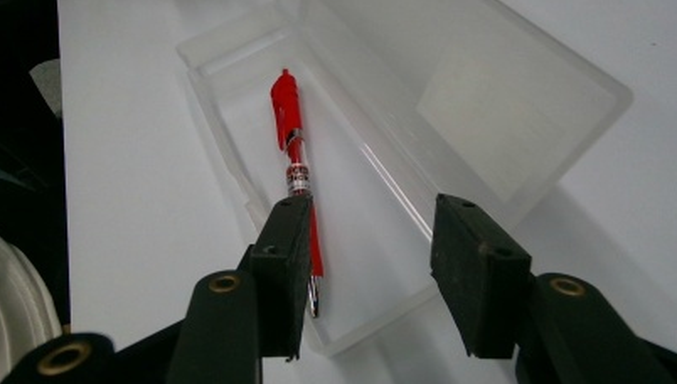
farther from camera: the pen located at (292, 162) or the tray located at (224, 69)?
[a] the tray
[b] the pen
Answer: a
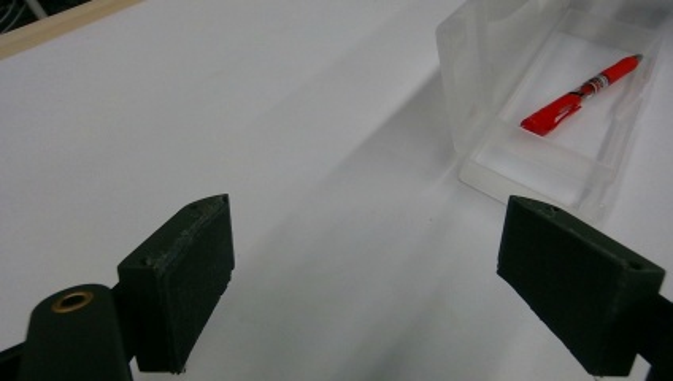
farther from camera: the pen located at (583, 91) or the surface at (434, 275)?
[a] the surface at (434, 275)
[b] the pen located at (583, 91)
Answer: b
